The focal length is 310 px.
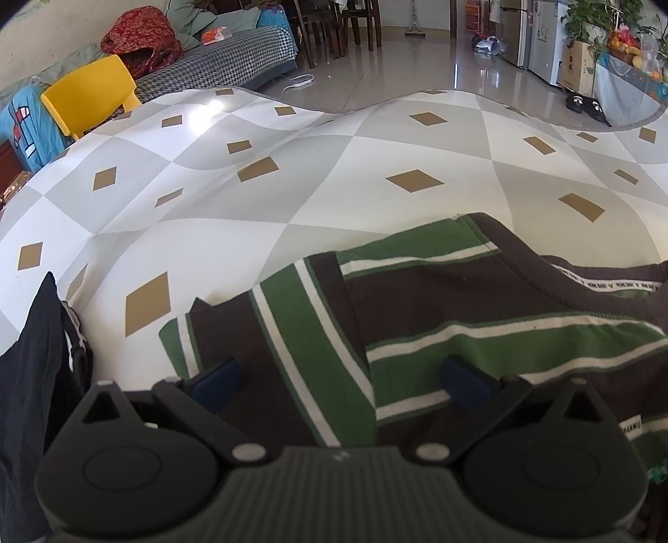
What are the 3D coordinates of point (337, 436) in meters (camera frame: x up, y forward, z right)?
(-0.066, 0.129, -0.001)

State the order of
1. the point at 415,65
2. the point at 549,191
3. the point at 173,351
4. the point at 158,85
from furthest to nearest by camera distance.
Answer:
the point at 415,65 > the point at 158,85 > the point at 549,191 > the point at 173,351

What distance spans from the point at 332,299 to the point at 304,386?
5.1 cm

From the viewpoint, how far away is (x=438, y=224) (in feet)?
0.628

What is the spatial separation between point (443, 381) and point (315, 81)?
1812 millimetres

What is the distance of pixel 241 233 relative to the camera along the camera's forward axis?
23.6 centimetres

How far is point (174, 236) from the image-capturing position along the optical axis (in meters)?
0.249

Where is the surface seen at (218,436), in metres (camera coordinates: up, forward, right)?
(-0.035, 0.065, -0.029)

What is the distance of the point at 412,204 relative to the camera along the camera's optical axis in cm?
24.1

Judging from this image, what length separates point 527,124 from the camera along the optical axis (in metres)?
0.410

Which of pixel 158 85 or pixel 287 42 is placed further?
pixel 287 42

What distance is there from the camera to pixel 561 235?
0.200 metres

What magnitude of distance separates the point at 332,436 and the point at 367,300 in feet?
0.245

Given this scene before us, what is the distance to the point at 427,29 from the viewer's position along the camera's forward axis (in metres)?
3.008

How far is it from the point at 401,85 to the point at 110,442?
181.5cm

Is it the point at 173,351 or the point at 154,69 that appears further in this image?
the point at 154,69

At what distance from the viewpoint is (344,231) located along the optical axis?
223 mm

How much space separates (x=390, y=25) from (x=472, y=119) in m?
4.215

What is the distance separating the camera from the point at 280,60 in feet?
4.691

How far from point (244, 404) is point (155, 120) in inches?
24.70

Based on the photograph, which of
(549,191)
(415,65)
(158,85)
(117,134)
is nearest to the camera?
(549,191)

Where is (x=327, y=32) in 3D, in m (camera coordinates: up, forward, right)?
(1.946, 1.779, -0.101)
